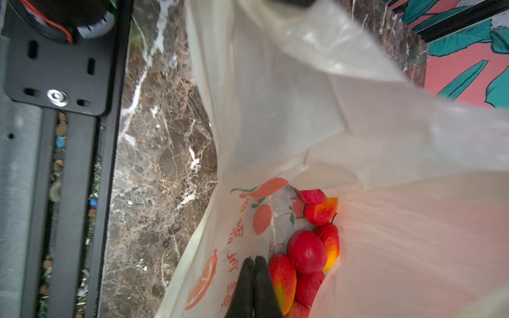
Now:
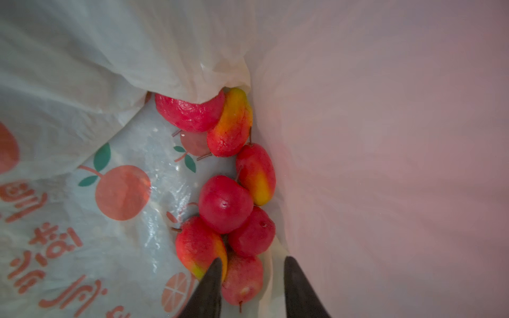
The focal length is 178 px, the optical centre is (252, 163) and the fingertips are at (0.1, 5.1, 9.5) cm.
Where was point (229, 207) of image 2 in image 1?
[310, 258]
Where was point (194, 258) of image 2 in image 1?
[282, 281]
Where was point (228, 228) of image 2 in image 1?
[304, 270]
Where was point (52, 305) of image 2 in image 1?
[228, 258]
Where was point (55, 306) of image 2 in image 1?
[228, 259]
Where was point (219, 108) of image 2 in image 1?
[324, 198]
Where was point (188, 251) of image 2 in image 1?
[280, 274]
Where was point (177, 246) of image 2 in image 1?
[271, 265]
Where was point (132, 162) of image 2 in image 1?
[270, 205]
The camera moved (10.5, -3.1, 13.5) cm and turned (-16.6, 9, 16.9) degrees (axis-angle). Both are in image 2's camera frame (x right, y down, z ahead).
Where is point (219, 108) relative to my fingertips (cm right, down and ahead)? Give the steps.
In image 1: (324, 198)
Lens distortion: small
Without the rotation = (324, 198) rotated by (16.6, -9, -16.9) degrees = (293, 129)
Disparity in x = 293 - 219 = 74 px
Pixels from centre = 293 - 252 = 41 px
Depth = (focal length · move right - pixels from centre · move ahead) / disparity = (178 · 10.5 - 41 · 13.5) / 74 = (1869 - 553.5) / 74 = 1315.5 / 74 = 17.8 cm
Right of the camera ≈ -3.3 cm
Down from the camera ≈ -5.1 cm
From the fingertips = (right, down, depth) - fingertips = (-3.3, -5.1, 17.8) - (0.1, 5.1, 9.5) = (-3.4, -10.2, 8.3) cm
Is that point where the fingertips would close? no
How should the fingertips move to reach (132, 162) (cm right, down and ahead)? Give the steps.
In image 1: (270, 205)
Lens distortion: small
Without the rotation = (270, 205) rotated by (16.6, -9, -16.9) degrees = (246, 150)
Disparity in x = 246 - 132 = 114 px
Pixels from centre = 246 - 252 = -6 px
Depth = (focal length · move right - pixels from centre · move ahead) / disparity = (178 · 10.5 - (-6) · 13.5) / 114 = (1869 - (-81)) / 114 = 1950 / 114 = 17.1 cm
Right of the camera = (x - centre x) · depth / focal length = (132 - 252) · 17.1 / 178 = -11.5 cm
Down from the camera = (y - centre y) · depth / focal length = (162 - 163) · 17.1 / 178 = -0.1 cm
From the fingertips = (right, down, depth) - fingertips = (-11.5, -0.1, 17.1) - (0.1, 5.1, 9.5) = (-11.6, -5.2, 7.6) cm
Is that point where the fingertips would close? no
